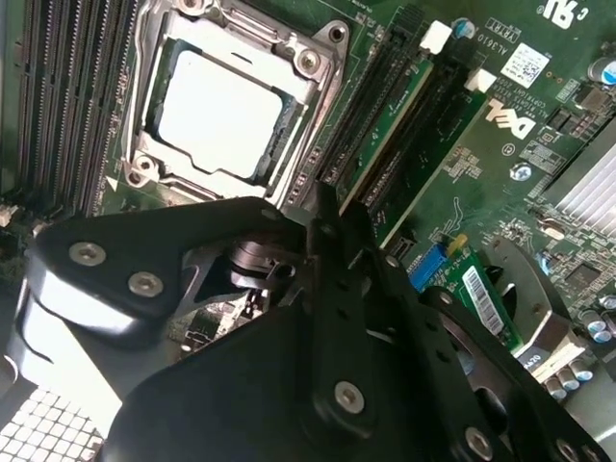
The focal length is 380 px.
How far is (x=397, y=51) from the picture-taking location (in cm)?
13.9

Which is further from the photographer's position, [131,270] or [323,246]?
[323,246]

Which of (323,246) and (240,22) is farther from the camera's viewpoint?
(240,22)

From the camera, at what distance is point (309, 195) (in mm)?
166

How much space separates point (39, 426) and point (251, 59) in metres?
0.199

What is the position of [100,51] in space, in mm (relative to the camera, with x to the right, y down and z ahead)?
(-81, -70, 149)

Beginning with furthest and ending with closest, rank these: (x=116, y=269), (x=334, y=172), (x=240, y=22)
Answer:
(x=334, y=172), (x=240, y=22), (x=116, y=269)

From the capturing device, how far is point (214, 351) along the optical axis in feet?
0.234

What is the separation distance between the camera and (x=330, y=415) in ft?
0.199

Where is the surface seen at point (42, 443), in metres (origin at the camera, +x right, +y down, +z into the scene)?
(-0.126, 0.103, 0.181)

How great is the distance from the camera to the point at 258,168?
0.535 ft

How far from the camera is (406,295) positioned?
10.4 centimetres

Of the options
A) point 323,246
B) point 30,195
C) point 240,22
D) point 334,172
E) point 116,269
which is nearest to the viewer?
point 116,269

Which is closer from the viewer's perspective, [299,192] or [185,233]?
[185,233]

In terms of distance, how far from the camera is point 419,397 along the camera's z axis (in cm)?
7.7

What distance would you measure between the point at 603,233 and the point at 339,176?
11.8cm

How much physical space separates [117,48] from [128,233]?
4.02 inches

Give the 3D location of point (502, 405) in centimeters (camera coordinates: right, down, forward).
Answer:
(4.9, 4.4, 9.4)

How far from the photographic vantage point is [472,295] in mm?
144

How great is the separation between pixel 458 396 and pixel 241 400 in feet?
0.142

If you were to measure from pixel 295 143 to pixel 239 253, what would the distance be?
65 millimetres

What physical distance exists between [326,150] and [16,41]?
0.430 ft

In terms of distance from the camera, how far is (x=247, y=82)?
0.145 metres
